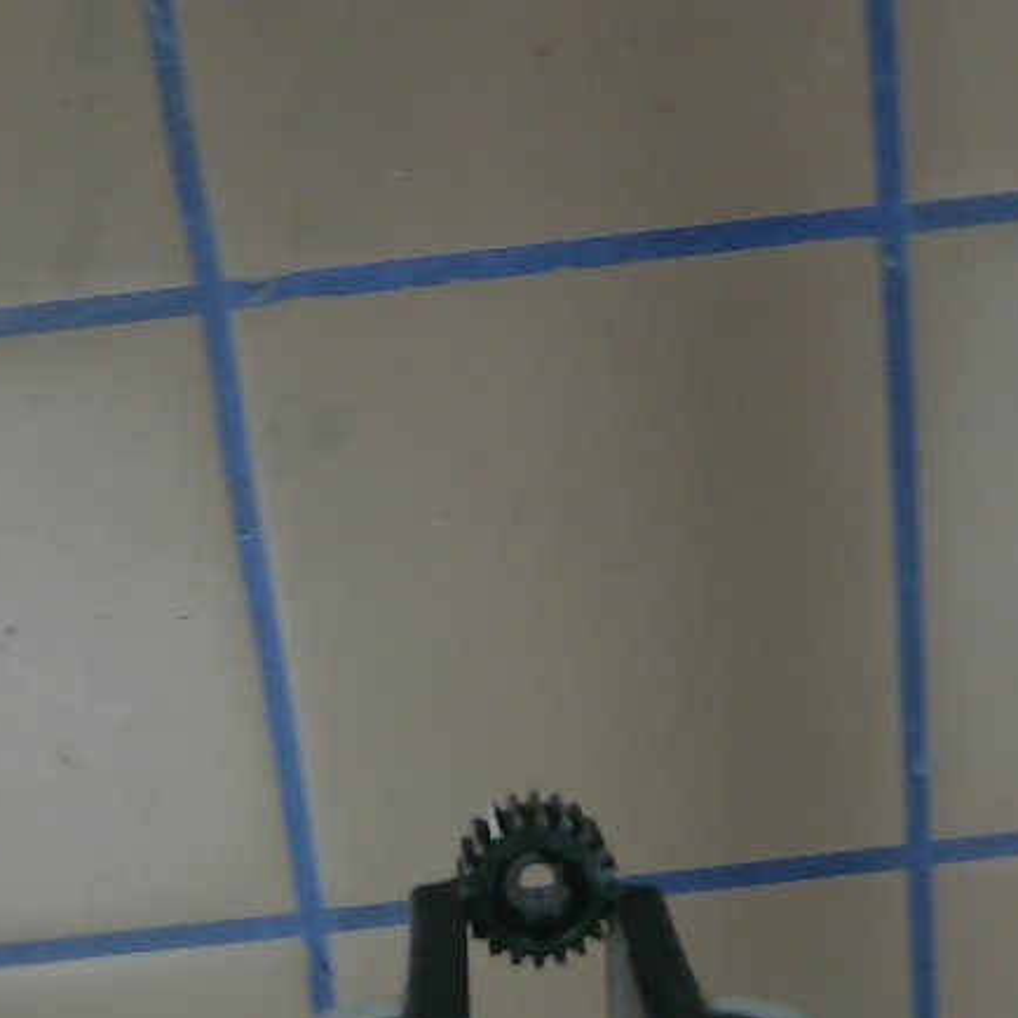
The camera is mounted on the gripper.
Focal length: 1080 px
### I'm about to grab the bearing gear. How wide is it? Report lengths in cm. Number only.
2

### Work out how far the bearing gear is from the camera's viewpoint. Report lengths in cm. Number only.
16

